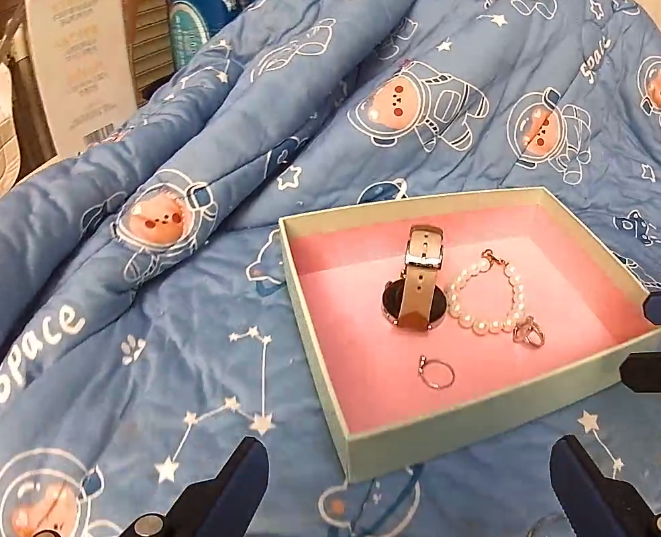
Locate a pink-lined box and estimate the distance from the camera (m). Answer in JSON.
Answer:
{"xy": [476, 418], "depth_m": 0.158}

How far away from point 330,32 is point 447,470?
1.058 feet

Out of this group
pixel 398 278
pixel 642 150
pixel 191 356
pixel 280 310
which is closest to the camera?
pixel 191 356

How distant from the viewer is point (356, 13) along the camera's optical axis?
312mm

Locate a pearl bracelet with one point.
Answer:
[492,304]

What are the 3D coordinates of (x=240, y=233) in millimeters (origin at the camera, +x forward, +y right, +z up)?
(305, -68, 27)

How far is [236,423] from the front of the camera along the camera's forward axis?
0.191 meters

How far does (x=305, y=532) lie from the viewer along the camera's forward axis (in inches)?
5.88

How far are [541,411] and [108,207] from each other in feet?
0.958

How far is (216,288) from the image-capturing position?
26.3cm

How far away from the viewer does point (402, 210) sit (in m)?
0.263

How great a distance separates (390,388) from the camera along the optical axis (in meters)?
0.208

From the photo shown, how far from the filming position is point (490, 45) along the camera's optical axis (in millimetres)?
291

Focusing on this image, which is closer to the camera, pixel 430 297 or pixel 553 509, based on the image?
pixel 553 509

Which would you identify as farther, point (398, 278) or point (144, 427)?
point (398, 278)

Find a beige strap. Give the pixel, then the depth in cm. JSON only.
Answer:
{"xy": [419, 297], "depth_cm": 21.5}

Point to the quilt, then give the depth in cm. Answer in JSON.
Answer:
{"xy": [73, 364], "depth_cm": 19.4}

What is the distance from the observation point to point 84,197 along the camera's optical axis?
0.231 meters

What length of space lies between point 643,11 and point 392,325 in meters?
0.476

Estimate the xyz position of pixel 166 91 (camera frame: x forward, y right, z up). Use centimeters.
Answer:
(34.2, -15.9, 16.8)

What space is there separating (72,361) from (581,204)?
16.84 inches
